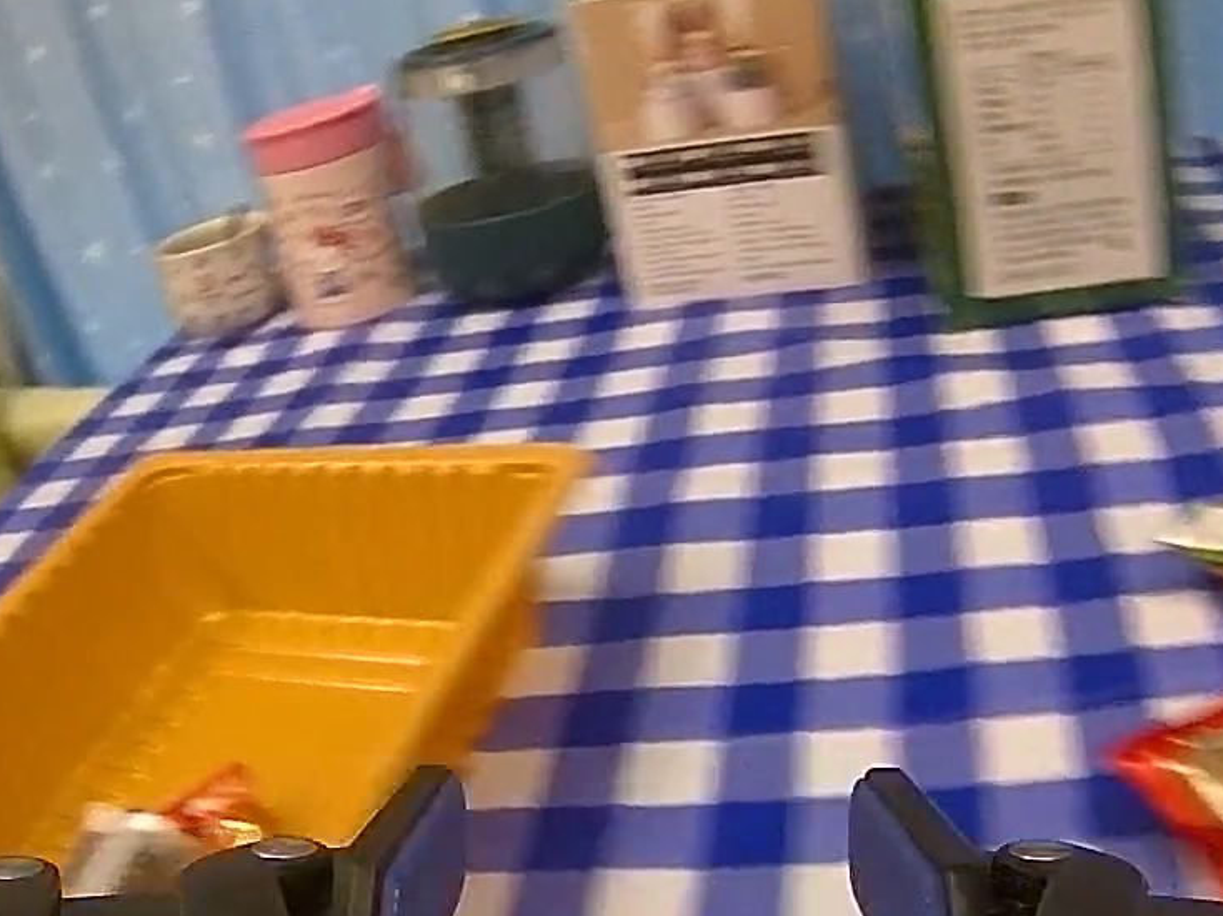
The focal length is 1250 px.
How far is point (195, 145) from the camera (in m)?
1.172
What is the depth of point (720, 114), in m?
0.651
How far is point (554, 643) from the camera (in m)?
0.462
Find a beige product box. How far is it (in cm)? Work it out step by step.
Position in the image: (702, 54)
Edges: (594, 140), (842, 106)
Size in the image = √((842 - 594)² + (140 - 106)²) = 250 px
True size ≈ 13.8 cm
Distance from the camera = focal length × true size / size in the image = 1250 × 13.8 / 250 = 69.0 cm
